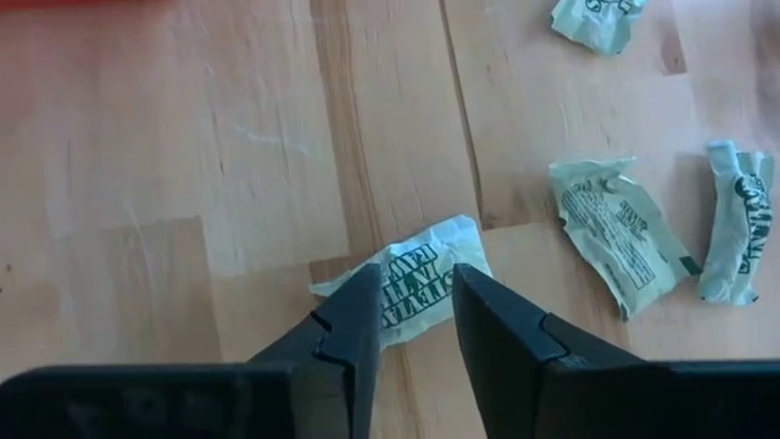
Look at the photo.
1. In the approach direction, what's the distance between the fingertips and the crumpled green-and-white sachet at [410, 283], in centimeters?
About 0.8 cm.
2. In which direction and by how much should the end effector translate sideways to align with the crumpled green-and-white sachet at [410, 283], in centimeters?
Left 0.4 cm.
